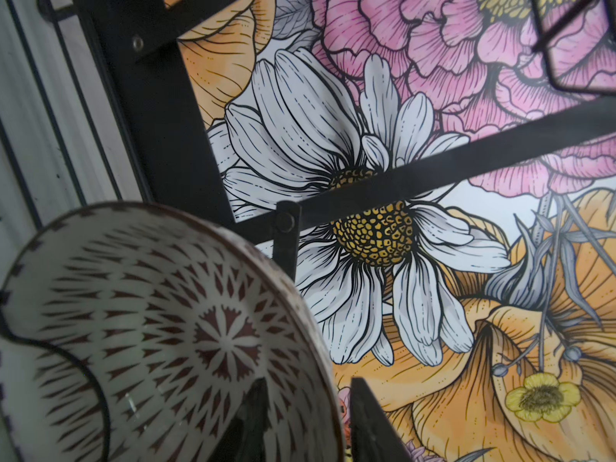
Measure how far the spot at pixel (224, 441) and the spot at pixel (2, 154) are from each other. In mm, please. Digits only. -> 126
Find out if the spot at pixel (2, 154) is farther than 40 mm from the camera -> Yes
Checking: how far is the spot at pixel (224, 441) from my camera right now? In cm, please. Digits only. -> 6.5
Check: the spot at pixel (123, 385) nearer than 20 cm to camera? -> Yes
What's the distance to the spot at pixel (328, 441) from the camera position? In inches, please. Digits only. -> 2.5
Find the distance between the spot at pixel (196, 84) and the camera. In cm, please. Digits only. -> 28.2
